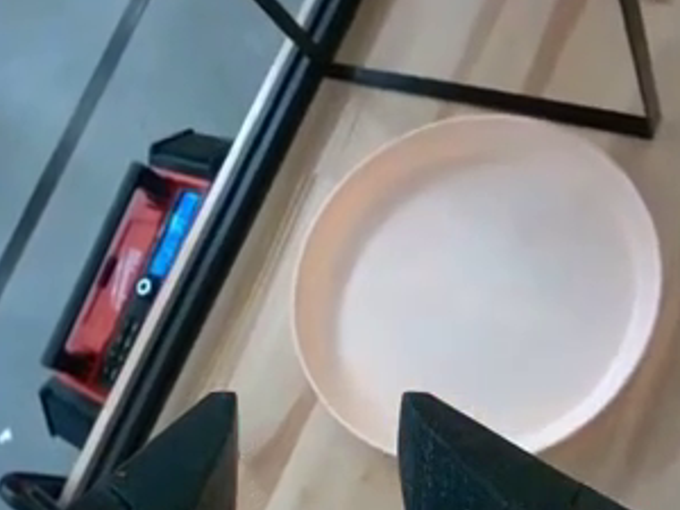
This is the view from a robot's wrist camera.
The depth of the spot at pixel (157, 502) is 0.067 metres.
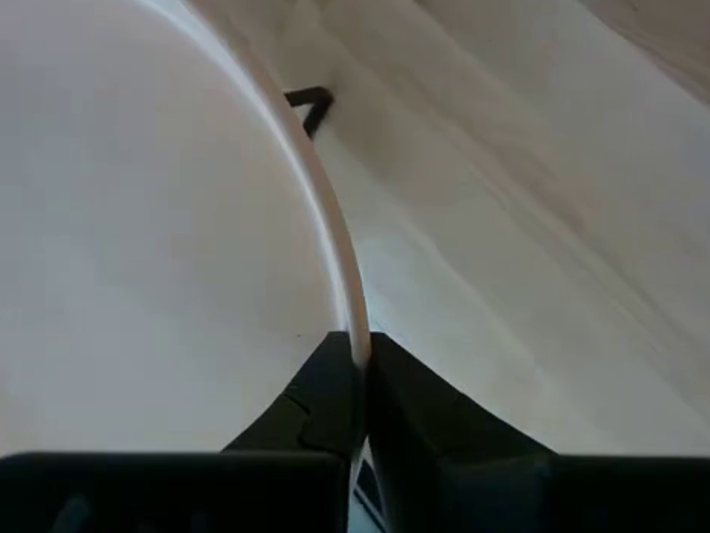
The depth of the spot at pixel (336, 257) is 0.097 metres.
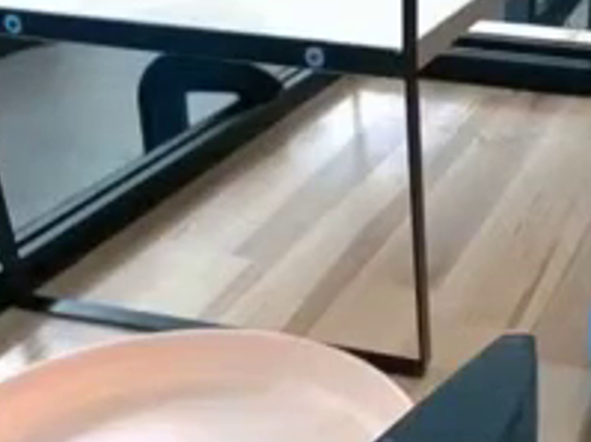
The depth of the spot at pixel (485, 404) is 0.083 metres.
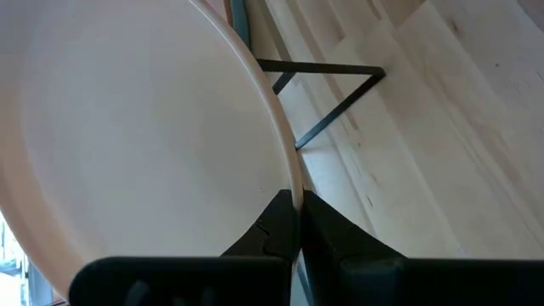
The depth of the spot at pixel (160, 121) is 0.135 metres.
